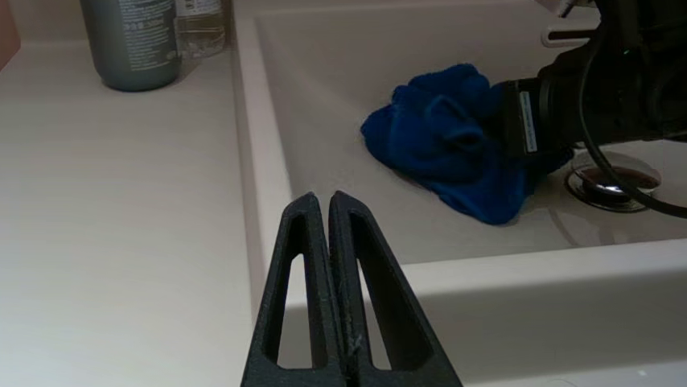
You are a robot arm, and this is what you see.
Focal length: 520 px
* **depth of the counter at [3, 259]:** 0.26 meters
* **3D dist the counter at [3, 259] to the point at [155, 80]:** 0.21 meters
* **dist the point at [609, 372] to the point at [97, 59]:** 0.40 meters
